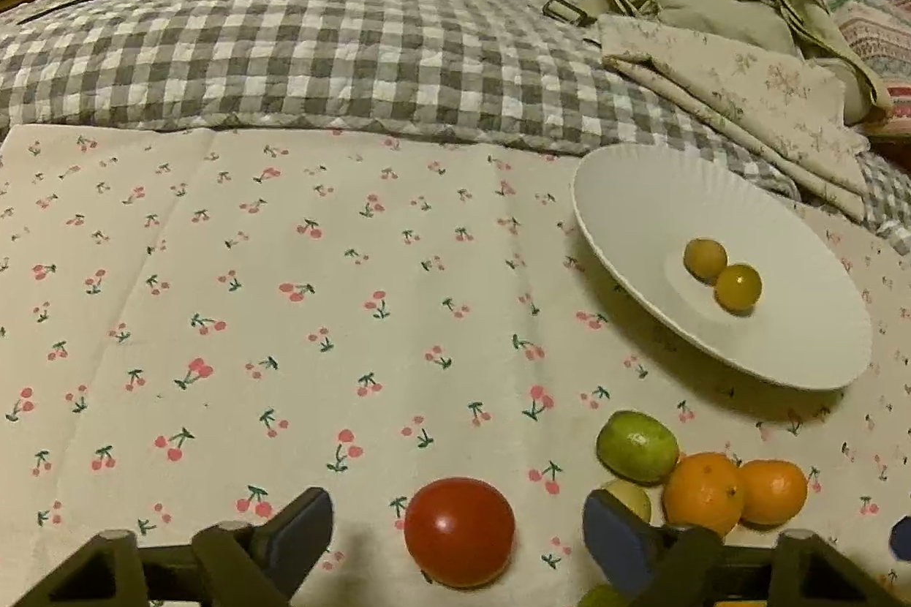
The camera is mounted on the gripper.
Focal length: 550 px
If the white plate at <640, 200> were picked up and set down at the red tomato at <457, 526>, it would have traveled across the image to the left.
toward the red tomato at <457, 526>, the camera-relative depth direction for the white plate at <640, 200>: closer
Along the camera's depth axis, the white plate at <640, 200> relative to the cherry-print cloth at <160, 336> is farther.
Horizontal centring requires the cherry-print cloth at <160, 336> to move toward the right.
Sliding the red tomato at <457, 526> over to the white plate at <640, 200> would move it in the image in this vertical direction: up.
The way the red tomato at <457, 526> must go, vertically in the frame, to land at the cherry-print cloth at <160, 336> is up.
